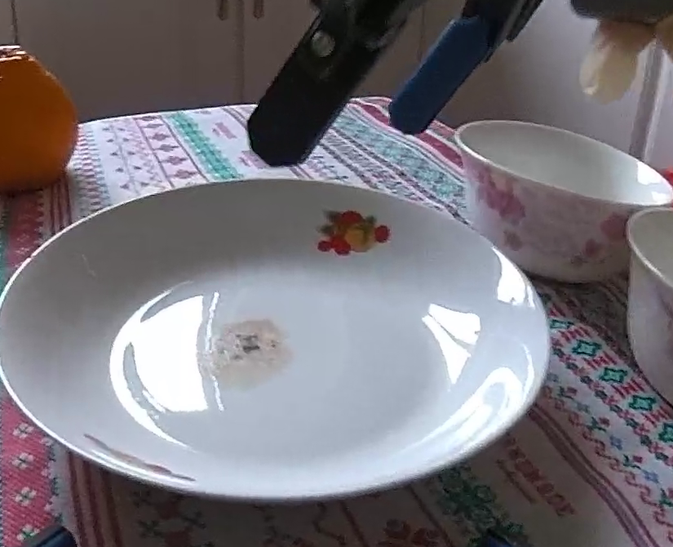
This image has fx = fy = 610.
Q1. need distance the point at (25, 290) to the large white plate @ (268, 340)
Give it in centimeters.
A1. 9.1 cm.

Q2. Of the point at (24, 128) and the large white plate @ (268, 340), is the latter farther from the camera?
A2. No.

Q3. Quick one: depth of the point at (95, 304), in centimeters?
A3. 21.7 cm.

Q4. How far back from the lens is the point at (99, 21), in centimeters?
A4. 89.2 cm.

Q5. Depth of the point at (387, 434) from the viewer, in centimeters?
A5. 18.3 cm.

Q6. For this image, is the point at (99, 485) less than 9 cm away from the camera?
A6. No.

